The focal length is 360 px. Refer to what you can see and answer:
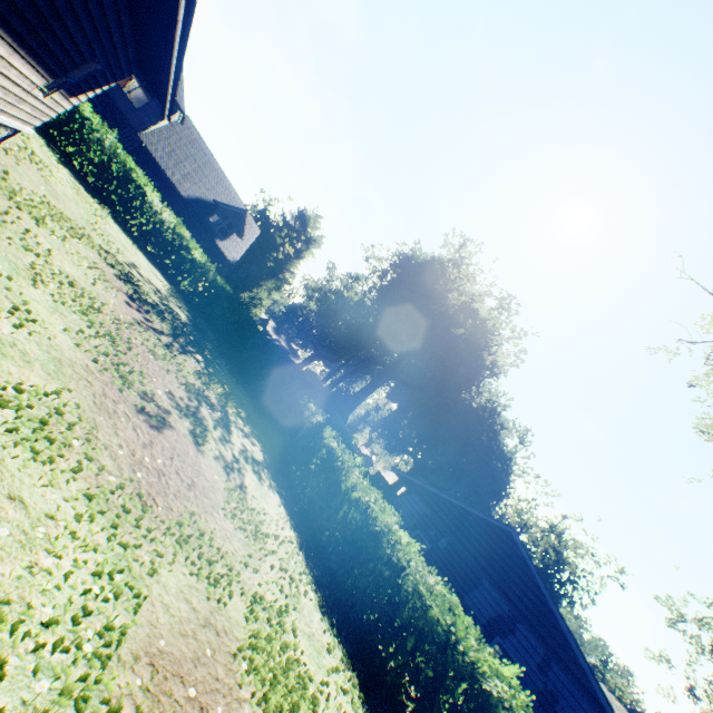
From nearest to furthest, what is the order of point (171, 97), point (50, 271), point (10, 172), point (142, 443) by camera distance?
point (142, 443) → point (50, 271) → point (171, 97) → point (10, 172)

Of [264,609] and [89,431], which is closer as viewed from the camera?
[89,431]

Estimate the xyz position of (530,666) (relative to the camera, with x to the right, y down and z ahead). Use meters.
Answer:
(5.92, 10.53, 12.10)

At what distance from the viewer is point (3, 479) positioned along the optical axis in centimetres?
339

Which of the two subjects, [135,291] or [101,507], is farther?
[135,291]

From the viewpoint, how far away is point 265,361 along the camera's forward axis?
19312 millimetres

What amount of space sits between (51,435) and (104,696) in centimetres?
289

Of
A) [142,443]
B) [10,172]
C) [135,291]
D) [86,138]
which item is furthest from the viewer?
[86,138]

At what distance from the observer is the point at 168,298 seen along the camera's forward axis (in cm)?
1592

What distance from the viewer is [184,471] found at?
20.9ft

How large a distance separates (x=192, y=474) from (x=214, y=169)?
31.8 m

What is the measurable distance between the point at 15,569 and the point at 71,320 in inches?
201

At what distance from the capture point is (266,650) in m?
4.89

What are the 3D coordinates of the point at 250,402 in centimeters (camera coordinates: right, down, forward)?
(-491, 214, 1647)

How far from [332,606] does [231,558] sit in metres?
3.95

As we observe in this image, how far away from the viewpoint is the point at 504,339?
3294 cm

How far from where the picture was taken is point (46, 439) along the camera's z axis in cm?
418

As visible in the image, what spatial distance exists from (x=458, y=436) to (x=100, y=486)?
1911 inches

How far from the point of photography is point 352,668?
7.00 meters

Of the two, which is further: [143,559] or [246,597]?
[246,597]

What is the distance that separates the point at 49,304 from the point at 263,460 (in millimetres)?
7245

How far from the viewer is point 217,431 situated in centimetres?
945

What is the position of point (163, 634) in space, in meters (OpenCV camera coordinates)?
(-1.97, 2.84, 3.64)
